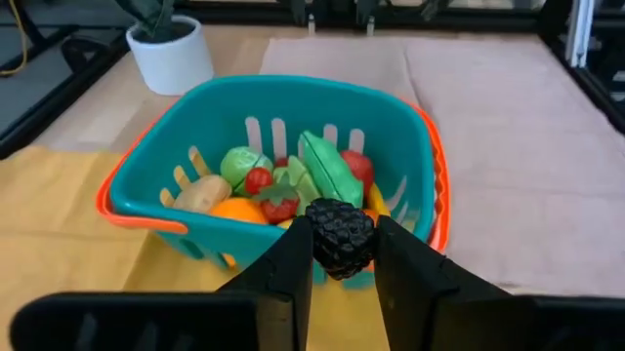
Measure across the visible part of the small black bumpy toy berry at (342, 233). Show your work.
Actual size ~ 2.8 cm
Edges: (335, 199), (352, 276)
Size in pixels = sqrt((352 - 335)**2 + (276 - 199)**2) = 79 px
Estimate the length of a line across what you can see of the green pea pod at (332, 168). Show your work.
Actual size ~ 3.1 cm
Edges: (314, 181), (344, 160)
Size in pixels = sqrt((344 - 314)**2 + (181 - 160)**2) = 37 px
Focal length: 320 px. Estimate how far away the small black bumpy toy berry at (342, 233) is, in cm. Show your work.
Depth = focal length * actual size / size in pixels = 320 * 2.8 / 79 = 11.3 cm
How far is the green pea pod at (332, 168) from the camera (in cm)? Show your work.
Depth = focal length * actual size / size in pixels = 320 * 3.1 / 37 = 26.8 cm
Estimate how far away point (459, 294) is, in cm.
5.9
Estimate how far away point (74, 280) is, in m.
0.27
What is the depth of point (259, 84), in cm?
29.0
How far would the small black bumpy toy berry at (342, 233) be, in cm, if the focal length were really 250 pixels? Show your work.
Depth = focal length * actual size / size in pixels = 250 * 2.8 / 79 = 8.9 cm
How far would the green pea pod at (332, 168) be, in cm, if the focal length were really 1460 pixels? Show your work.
Depth = focal length * actual size / size in pixels = 1460 * 3.1 / 37 = 122.3 cm
